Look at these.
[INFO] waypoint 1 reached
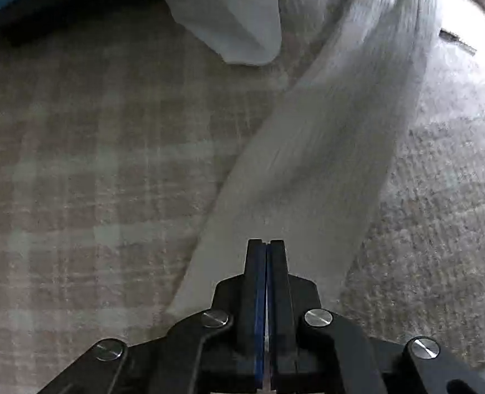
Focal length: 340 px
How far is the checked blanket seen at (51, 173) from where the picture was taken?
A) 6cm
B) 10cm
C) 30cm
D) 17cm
D) 17cm
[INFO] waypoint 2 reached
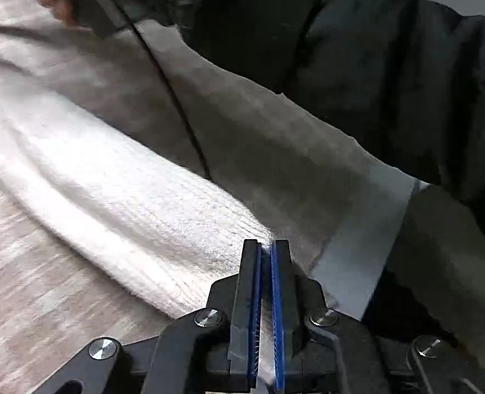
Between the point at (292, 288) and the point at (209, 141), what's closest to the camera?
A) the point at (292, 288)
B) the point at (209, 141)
A) the point at (292, 288)
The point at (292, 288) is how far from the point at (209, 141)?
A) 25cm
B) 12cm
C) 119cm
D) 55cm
A) 25cm
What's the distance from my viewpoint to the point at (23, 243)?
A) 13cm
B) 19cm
B) 19cm
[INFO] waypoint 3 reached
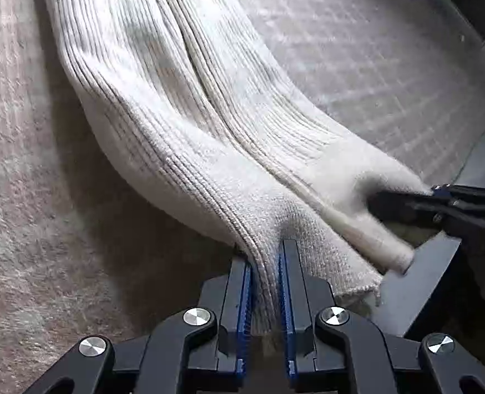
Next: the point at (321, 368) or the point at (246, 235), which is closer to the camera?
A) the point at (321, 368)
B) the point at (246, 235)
A) the point at (321, 368)
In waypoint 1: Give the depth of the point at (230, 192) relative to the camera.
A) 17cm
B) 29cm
A) 17cm
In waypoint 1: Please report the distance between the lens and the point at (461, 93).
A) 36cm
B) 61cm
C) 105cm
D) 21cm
D) 21cm
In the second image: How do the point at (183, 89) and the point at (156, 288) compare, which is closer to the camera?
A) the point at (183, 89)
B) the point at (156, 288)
B) the point at (156, 288)
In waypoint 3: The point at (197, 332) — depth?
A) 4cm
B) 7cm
B) 7cm
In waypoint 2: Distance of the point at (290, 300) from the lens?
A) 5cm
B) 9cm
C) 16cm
B) 9cm
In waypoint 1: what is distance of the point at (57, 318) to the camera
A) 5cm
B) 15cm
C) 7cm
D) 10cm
B) 15cm
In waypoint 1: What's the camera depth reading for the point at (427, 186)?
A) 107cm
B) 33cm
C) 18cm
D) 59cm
C) 18cm
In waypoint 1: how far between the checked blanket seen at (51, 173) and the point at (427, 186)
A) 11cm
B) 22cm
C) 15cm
B) 22cm
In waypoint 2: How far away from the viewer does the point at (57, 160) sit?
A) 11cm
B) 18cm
B) 18cm
